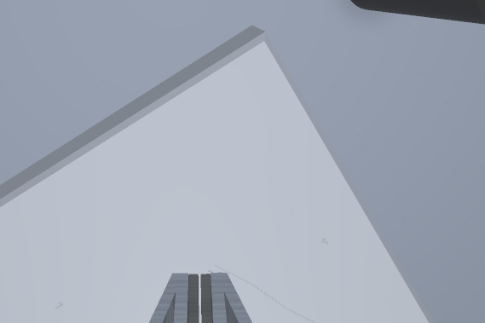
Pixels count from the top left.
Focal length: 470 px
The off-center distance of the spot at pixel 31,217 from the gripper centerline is 5.7 cm left.
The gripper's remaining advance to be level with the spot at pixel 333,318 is 4.5 cm.
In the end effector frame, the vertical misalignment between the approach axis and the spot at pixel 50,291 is 3.4 cm down.
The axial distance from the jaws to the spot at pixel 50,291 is 4.1 cm.
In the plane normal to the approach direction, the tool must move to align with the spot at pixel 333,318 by 5.1 cm right and 5.0 cm down.
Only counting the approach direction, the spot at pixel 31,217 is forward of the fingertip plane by 4.2 cm.
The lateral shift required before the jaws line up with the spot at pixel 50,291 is 5.3 cm left.
